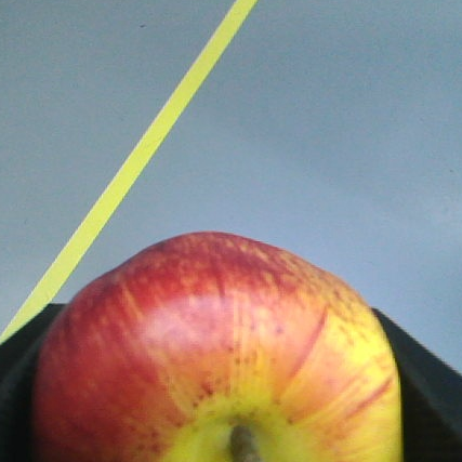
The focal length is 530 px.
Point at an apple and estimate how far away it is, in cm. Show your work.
Position in the image: (218, 363)
Edge pixels: (38, 360), (394, 360)
Size in pixels = 394 - 38 = 356 px
Actual size ≈ 6.1 cm
Depth = focal length * actual size / size in pixels = 530 * 6.1 / 356 = 9.1 cm
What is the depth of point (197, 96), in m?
1.486
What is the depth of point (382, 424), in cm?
8.8
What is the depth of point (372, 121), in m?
1.360
